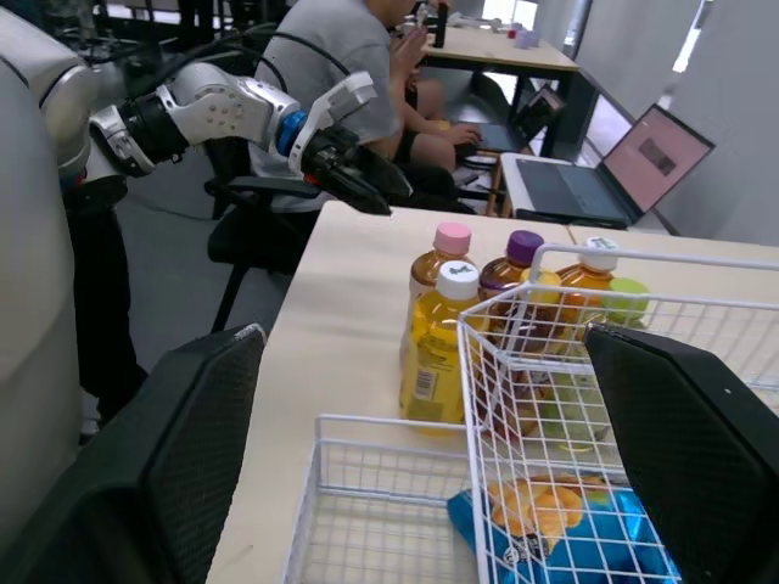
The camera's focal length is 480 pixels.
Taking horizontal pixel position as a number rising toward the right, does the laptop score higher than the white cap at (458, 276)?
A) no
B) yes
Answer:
B) yes
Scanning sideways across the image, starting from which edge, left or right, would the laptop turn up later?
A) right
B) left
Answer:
B) left
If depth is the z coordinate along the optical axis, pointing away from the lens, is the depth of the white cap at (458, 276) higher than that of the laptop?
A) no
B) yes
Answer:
A) no
